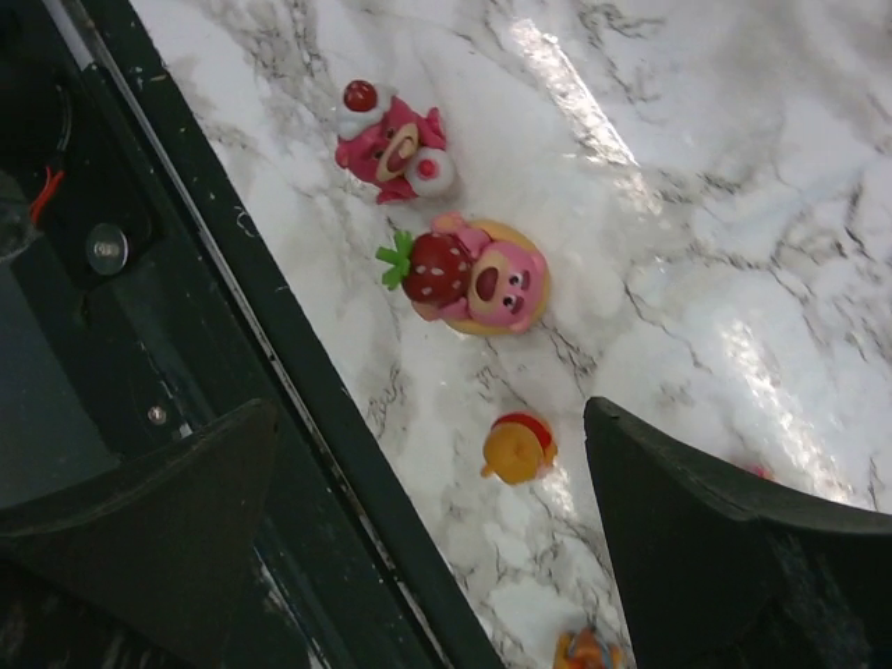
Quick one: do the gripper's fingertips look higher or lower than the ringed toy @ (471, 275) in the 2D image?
Lower
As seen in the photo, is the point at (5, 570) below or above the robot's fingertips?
Below
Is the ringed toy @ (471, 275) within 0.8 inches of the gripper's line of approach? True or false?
False
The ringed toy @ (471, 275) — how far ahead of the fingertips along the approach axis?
About 3.4 inches
